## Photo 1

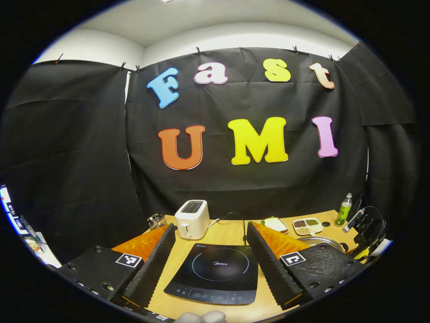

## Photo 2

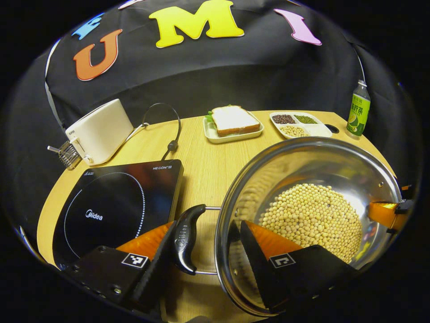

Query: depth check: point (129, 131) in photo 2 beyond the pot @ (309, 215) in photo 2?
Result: Yes
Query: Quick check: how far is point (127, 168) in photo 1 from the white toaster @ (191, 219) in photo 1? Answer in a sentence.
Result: The direct distance between point (127, 168) in photo 1 and the white toaster @ (191, 219) in photo 1 works out to 588 millimetres.
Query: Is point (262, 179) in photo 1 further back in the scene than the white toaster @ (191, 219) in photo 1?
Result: Yes
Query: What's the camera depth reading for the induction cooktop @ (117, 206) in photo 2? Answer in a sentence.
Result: The scene depth at the induction cooktop @ (117, 206) in photo 2 is 154 millimetres.
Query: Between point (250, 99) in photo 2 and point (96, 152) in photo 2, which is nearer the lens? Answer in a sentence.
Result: Point (96, 152) in photo 2 and point (250, 99) in photo 2 differ in depth, and the closer of them is point (96, 152) in photo 2.
